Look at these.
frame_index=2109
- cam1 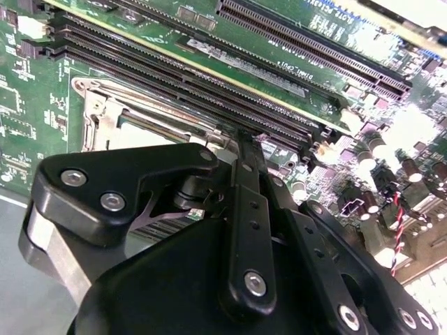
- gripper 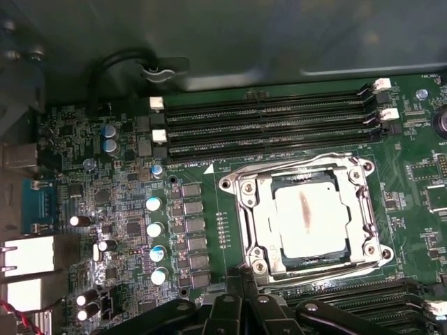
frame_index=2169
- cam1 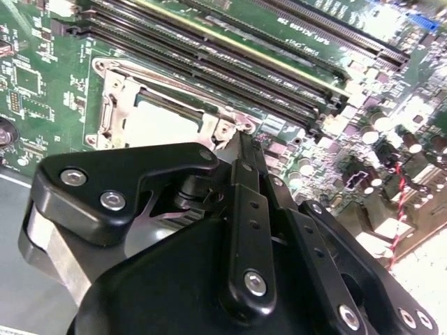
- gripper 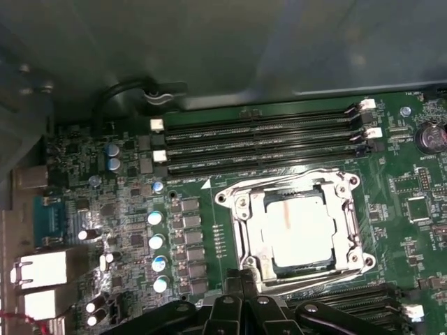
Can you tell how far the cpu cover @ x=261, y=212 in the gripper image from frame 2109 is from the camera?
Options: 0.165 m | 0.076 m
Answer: 0.165 m
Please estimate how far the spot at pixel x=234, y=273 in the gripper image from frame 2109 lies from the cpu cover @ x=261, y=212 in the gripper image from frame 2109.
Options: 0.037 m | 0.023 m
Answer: 0.037 m
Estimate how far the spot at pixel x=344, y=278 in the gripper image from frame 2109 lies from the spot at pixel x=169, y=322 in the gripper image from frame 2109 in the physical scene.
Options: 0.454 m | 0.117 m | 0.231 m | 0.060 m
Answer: 0.117 m
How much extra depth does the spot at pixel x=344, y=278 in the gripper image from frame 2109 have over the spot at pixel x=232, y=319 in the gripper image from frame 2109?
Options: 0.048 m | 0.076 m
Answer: 0.076 m
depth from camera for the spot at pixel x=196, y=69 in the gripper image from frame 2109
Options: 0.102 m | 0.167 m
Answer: 0.167 m
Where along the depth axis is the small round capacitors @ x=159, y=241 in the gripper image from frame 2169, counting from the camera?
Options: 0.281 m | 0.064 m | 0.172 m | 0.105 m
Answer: 0.172 m
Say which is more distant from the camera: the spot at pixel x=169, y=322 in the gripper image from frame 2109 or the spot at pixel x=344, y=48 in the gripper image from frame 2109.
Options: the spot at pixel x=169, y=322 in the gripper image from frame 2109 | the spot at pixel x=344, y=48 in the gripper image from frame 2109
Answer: the spot at pixel x=344, y=48 in the gripper image from frame 2109
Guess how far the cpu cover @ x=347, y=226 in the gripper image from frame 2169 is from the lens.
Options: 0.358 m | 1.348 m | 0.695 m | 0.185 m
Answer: 0.185 m
